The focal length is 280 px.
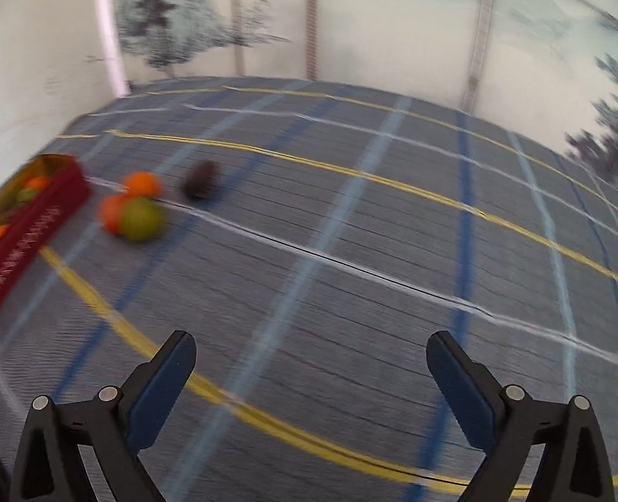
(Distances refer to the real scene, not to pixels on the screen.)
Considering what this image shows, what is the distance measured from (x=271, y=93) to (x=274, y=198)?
0.314 meters

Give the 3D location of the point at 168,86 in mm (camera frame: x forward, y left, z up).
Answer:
(567, 362, 423)

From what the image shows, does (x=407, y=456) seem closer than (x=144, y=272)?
Yes

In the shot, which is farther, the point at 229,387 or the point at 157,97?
the point at 157,97

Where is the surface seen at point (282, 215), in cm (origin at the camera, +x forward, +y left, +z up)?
(21.8, 2.1, 2.7)

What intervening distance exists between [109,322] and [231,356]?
0.093 metres

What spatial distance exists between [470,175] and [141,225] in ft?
1.050

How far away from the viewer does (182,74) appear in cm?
116.0

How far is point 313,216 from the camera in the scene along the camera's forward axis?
21.8cm

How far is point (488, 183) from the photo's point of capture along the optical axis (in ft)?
0.854

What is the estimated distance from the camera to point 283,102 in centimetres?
40.1

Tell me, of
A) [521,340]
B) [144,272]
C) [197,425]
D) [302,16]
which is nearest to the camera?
[197,425]

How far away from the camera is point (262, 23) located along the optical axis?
2.596 ft

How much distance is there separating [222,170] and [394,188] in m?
0.168

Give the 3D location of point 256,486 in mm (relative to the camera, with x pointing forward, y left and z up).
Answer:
(96, 25, -110)

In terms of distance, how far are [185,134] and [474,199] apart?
35.9cm

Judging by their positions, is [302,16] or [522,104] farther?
[302,16]

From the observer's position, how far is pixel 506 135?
375mm

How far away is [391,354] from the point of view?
0.143 metres

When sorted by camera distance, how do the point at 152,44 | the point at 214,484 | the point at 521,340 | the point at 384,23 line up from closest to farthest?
the point at 214,484 < the point at 521,340 < the point at 384,23 < the point at 152,44

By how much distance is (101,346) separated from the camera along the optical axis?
13.8cm

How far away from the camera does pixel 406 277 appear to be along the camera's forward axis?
17.8 centimetres

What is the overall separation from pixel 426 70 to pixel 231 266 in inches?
30.98
